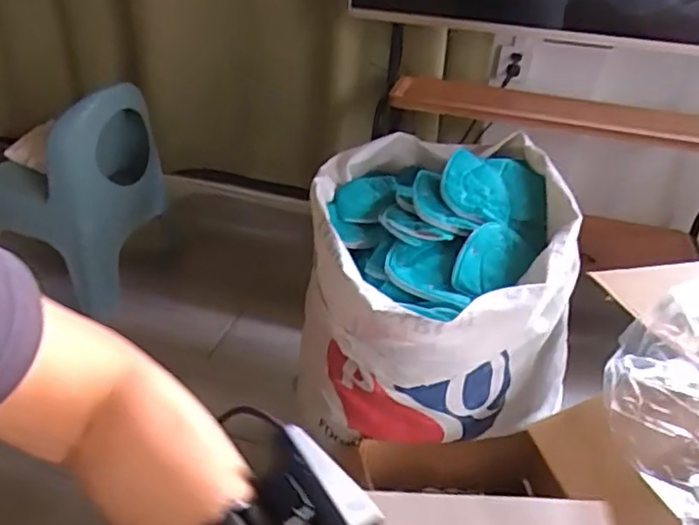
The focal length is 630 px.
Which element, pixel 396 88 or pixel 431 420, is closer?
pixel 431 420

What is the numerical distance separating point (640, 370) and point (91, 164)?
1.230 m

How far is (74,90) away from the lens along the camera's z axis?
194.7 centimetres

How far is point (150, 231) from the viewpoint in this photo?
2.036m

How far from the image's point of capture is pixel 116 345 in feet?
1.196

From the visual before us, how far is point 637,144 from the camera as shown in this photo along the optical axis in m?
1.446

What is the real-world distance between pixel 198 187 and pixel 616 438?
5.225ft

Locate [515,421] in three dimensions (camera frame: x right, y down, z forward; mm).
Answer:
(228, 219, 873)

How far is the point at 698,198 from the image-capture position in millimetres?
1556

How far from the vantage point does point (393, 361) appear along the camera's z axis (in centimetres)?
72.7

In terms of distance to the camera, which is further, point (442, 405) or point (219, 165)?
point (219, 165)

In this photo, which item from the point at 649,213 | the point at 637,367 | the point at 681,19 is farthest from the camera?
the point at 681,19

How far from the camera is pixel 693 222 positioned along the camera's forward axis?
1.634 m

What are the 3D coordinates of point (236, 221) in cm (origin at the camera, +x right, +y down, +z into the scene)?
(-35.0, -12.7, 196.0)

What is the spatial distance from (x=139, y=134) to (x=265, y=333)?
1.785 ft

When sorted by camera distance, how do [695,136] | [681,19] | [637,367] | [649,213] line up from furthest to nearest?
[681,19], [649,213], [695,136], [637,367]

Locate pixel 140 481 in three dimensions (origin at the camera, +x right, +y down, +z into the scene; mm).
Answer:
(-109, 114, 327)

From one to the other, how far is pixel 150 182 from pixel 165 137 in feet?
2.030

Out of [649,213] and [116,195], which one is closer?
[116,195]

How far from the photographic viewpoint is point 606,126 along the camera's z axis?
4.733 ft

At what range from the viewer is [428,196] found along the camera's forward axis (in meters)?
0.848

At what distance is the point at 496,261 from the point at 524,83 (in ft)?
3.106

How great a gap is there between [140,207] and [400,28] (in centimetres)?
74.0
